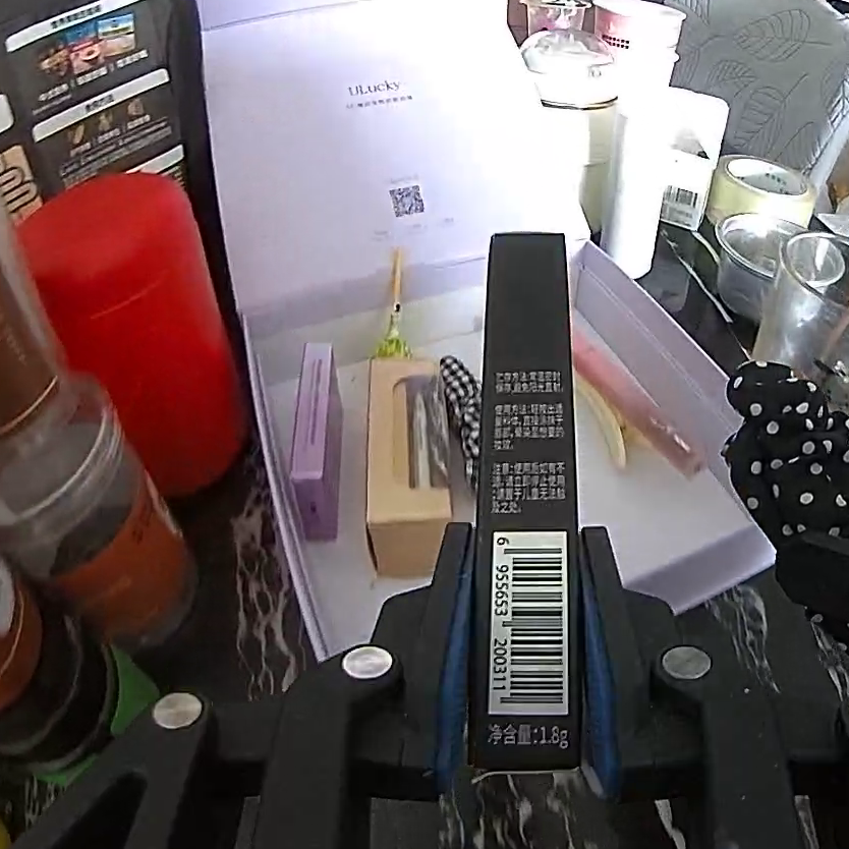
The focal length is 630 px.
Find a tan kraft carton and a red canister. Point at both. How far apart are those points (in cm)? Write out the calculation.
Tan kraft carton: at (406, 507), depth ≈ 25.0 cm
Red canister: at (136, 334), depth ≈ 22.6 cm
Gap across the image ≈ 13.4 cm
Depth gap = 25.0 - 22.6 = 2.4 cm
Total distance = sqrt(gap across the image^2 + depth gap^2) = sqrt(13.4^2 + 2.4^2) = 13.6 cm
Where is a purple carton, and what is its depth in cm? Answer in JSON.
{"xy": [320, 446], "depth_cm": 26.4}
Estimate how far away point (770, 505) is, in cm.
14.0
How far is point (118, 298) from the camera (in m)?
0.215
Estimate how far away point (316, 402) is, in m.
0.281
